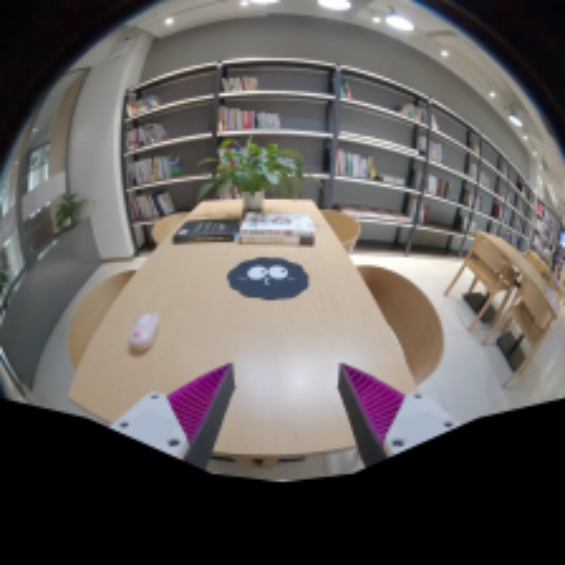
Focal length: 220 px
Where in the image do you see a white mouse, and how far from the camera (in centimetres)? (x=145, y=329), 37.8cm
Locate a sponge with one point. no sponge visible
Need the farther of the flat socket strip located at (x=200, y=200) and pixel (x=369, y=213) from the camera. can't see any flat socket strip
Depth estimate for the potted plant located at (x=253, y=172), please. Measure in centimetres. approx. 77.5cm
Where in the image can you see a wooden chair? (x=404, y=308)
